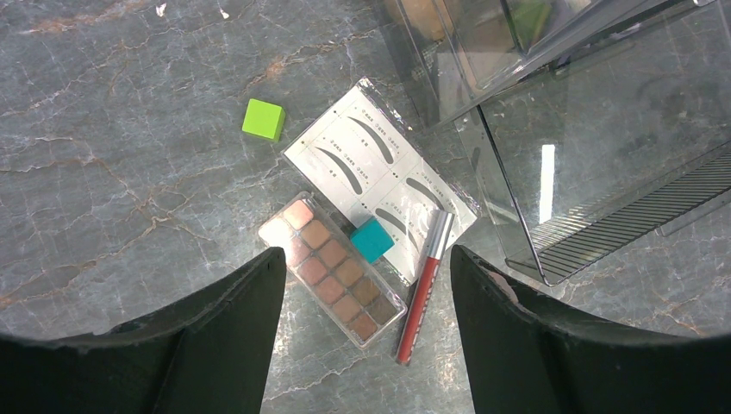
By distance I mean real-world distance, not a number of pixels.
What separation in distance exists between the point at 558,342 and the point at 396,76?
0.279m

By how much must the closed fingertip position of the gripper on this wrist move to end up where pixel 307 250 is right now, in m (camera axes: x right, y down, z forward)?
(-0.050, 0.016, 0.151)

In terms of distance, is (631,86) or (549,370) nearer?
(549,370)

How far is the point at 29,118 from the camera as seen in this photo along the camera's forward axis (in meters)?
0.277

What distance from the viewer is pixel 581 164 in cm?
33.1

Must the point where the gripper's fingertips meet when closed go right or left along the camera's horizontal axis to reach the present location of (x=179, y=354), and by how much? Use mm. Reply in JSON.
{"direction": "left", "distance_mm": 32}

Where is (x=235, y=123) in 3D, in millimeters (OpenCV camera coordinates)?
(-108, -67, 295)

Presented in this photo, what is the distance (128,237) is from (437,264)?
0.245 meters

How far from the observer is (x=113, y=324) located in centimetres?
28.8

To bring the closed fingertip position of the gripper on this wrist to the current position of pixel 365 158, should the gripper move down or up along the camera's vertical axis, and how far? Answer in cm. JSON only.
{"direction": "up", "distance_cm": 5.9}

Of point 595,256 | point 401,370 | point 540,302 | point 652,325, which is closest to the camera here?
point 540,302

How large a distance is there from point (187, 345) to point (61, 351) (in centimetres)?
2.9

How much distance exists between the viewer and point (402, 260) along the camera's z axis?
0.312m

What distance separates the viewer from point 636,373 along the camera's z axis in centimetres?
4.8

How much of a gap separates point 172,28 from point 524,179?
12.32 inches

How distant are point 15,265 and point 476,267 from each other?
0.343m

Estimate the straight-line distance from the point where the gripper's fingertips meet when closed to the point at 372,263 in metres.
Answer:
0.163

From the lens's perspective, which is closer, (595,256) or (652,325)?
(595,256)

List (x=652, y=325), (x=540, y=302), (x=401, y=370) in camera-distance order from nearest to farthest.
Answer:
(x=540, y=302) → (x=401, y=370) → (x=652, y=325)

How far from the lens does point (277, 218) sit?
298 millimetres

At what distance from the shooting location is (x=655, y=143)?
33.9 cm

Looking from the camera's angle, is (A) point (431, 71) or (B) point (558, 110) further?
(B) point (558, 110)

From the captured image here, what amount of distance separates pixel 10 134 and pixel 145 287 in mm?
150

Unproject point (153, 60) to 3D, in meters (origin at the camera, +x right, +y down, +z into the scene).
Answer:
(-0.169, -0.114, 0.286)

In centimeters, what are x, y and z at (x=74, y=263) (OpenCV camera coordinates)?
(-22.8, 4.3, 28.3)

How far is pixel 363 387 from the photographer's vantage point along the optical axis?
1.025 feet

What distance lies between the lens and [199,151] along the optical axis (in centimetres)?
29.2
